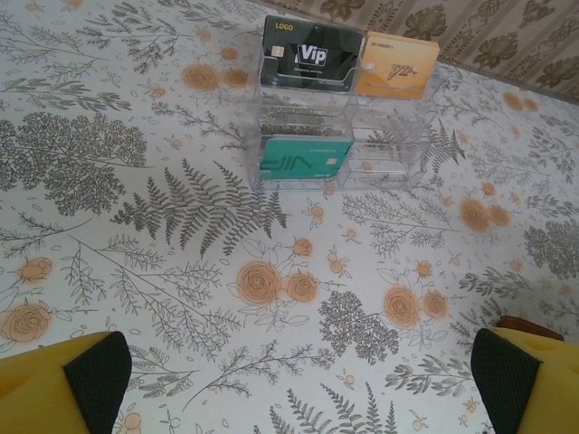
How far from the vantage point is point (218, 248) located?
319 millimetres

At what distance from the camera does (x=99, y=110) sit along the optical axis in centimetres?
33.8

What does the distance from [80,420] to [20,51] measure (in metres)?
0.396

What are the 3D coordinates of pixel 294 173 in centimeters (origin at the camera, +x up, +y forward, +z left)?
(4.6, 36.4, -0.2)

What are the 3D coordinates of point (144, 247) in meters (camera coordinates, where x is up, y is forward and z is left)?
(-0.025, 0.299, 0.126)

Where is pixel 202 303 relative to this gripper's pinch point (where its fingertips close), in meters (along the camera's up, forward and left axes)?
(-0.038, 0.202, 0.078)

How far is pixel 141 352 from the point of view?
0.876 ft

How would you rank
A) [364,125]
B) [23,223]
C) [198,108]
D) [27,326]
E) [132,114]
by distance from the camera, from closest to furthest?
1. [27,326]
2. [23,223]
3. [132,114]
4. [198,108]
5. [364,125]

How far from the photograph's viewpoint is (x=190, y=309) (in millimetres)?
290

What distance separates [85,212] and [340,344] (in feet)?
0.820

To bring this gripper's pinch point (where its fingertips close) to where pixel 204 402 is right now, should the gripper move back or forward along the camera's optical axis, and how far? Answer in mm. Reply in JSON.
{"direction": "forward", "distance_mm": 173}

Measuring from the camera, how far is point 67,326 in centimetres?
25.9

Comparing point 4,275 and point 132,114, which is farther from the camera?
point 132,114

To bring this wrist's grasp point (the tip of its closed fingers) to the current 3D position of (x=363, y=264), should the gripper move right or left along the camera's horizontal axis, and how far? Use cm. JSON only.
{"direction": "right", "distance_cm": 7.0}

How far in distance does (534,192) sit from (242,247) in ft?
1.411

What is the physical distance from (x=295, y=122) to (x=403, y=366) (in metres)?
0.281

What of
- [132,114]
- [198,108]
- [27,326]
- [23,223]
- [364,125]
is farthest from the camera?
[364,125]

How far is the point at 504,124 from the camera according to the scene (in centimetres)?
54.1

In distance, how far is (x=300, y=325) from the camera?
1.030 ft

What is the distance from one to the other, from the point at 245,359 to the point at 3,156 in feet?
0.868

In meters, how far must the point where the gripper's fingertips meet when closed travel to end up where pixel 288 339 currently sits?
0.224

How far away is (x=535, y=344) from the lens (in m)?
0.078

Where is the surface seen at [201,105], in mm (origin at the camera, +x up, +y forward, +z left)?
(121, 377, 98)

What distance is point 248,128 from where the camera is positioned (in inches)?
15.13

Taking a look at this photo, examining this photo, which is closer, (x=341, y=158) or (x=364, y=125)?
(x=341, y=158)

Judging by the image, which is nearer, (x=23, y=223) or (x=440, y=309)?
(x=23, y=223)

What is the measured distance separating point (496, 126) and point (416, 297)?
0.332 metres
